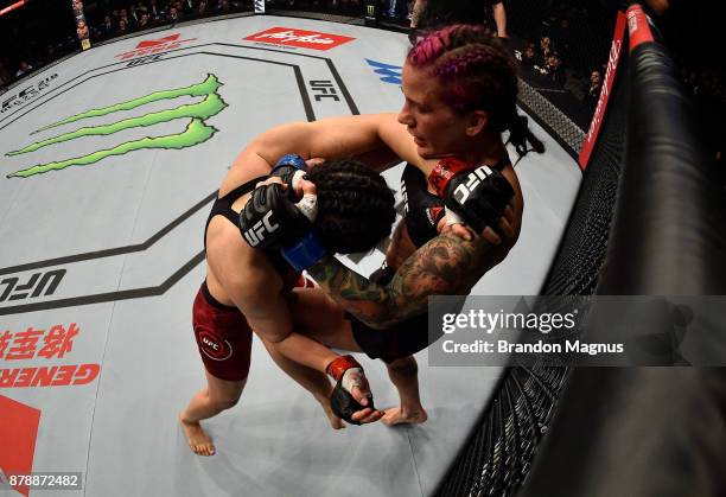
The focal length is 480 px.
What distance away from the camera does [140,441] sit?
209 cm

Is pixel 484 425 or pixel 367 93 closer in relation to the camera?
pixel 484 425

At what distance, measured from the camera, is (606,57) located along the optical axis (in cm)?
442

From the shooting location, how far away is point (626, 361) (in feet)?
1.85

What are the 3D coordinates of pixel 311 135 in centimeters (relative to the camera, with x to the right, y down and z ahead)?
(-17, -38, 163)

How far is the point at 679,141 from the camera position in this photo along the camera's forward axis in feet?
3.42

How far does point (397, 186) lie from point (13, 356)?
259 cm

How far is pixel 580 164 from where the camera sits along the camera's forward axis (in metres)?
3.83

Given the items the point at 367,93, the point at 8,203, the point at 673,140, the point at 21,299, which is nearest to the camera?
the point at 673,140

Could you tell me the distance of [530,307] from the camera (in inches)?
100.0

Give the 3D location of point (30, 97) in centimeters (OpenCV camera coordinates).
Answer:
(-487, -220, 704)

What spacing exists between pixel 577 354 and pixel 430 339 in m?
0.94

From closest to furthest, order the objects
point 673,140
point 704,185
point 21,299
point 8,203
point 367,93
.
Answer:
point 704,185 < point 673,140 < point 21,299 < point 8,203 < point 367,93

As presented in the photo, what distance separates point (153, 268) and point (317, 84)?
10.5 feet

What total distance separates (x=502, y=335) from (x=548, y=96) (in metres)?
3.02

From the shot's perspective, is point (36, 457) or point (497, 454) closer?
point (497, 454)

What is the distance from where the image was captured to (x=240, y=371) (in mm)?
1746

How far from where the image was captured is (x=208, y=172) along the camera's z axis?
398 centimetres

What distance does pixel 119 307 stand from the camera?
279cm

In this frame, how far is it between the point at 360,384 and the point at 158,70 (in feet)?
21.5

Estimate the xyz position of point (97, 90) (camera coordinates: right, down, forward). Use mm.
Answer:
(-3504, -2085, 6359)

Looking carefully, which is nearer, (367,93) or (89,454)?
(89,454)

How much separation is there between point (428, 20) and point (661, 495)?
12.7 ft
